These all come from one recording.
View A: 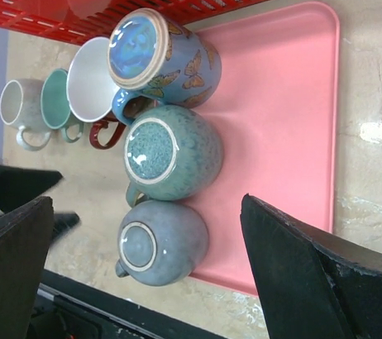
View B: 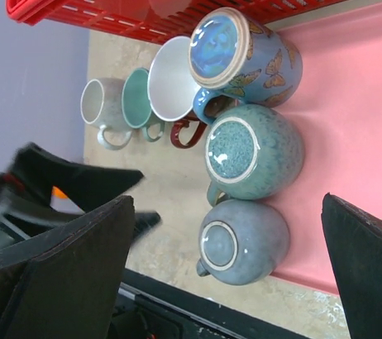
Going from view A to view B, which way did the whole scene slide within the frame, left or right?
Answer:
right
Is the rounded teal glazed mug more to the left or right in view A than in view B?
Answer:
left
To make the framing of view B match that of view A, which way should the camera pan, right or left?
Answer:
right
